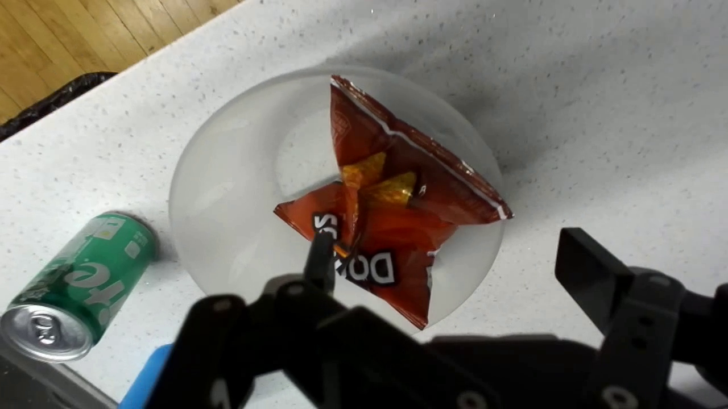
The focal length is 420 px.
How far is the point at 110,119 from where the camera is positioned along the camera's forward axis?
30.2 centimetres

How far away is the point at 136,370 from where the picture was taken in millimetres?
451

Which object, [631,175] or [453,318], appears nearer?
[631,175]

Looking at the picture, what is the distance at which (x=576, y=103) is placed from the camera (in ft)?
1.003

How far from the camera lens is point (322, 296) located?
109 millimetres

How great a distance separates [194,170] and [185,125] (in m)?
0.081

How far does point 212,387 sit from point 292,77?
0.199 metres

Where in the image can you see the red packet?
[392,227]

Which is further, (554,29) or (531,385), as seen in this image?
(554,29)

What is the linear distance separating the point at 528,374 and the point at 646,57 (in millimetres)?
295

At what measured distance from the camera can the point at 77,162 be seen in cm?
31.9

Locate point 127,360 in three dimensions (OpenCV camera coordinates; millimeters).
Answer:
(-256, 171, 441)

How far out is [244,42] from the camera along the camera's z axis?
278mm

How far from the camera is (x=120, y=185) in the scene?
13.05 inches

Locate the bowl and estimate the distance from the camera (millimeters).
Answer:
(227, 187), 294 millimeters

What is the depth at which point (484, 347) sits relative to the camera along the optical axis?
0.090 m

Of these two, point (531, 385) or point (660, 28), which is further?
point (660, 28)

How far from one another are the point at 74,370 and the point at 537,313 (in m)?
0.494

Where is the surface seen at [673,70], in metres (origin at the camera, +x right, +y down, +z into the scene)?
(0.217, -0.092, 0.295)
